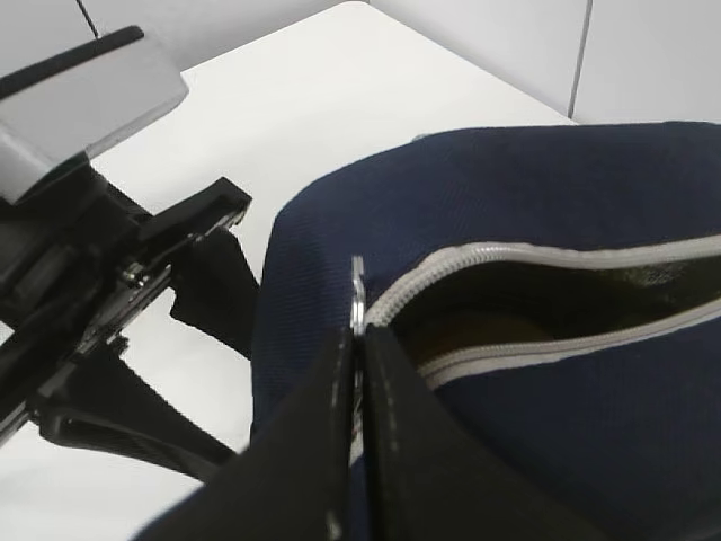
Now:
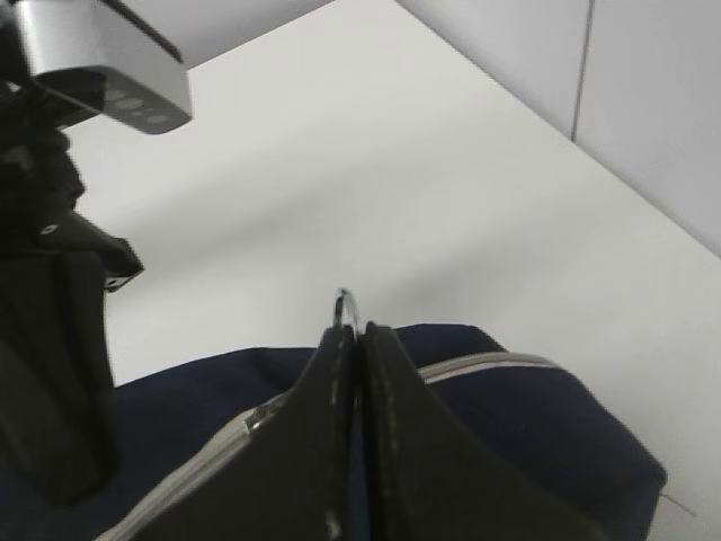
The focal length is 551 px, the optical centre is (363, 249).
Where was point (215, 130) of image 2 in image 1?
[220, 124]
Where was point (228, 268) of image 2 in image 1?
[257, 244]
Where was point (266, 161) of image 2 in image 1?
[278, 149]
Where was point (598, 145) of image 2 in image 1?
[595, 122]
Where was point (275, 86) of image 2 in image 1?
[275, 85]
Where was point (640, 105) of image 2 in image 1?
[639, 77]
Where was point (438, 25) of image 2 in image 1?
[427, 31]
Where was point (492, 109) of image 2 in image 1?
[491, 99]
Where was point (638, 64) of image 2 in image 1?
[637, 40]
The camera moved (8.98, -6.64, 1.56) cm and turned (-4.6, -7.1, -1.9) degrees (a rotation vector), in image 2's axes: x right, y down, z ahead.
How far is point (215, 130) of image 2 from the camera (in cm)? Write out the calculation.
Same point in image 1: (220, 124)
Lens distortion: small
Without the rotation = (220, 124) rotated by (4.6, 7.1, 1.9) degrees = (294, 76)
Shift in x = 294 - 215 = 79 px
Pixels from centre = 294 - 363 = -69 px
Depth = (focal length * move right - pixels from centre * move ahead) / shift = (551 * 8.98 - (-69) * 1.56) / 79 = (4947.98 - (-107.64)) / 79 = 5055.62 / 79 = 64.0 cm
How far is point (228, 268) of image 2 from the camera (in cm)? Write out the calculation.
Same point in image 1: (257, 244)
Lens distortion: small
Without the rotation = (257, 244) rotated by (4.6, 7.1, 1.9) degrees = (327, 198)
Shift in x = 327 - 228 = 99 px
Pixels from centre = 327 - 363 = -36 px
Depth = (focal length * move right - pixels from centre * move ahead) / shift = (551 * 8.98 - (-36) * 1.56) / 99 = (4947.98 - (-56.16)) / 99 = 5004.14 / 99 = 50.5 cm
